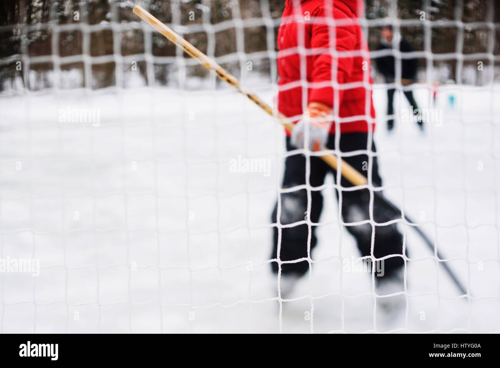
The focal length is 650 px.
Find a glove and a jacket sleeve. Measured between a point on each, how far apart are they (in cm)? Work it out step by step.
Glove: at (313, 127), depth ≈ 229.8 cm
Jacket sleeve: at (329, 56), depth ≈ 229.1 cm
Offset in the image plane ≈ 25.5 cm
Depth offset = 229.8 − 229.1 = 0.7 cm
Straight-line distance = √(offset in the image plane² + depth offset²) = √(25.5² + 0.7²) = 25.5 cm
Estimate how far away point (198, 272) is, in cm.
269.4
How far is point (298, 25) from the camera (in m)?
2.357
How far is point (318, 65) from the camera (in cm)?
230.8
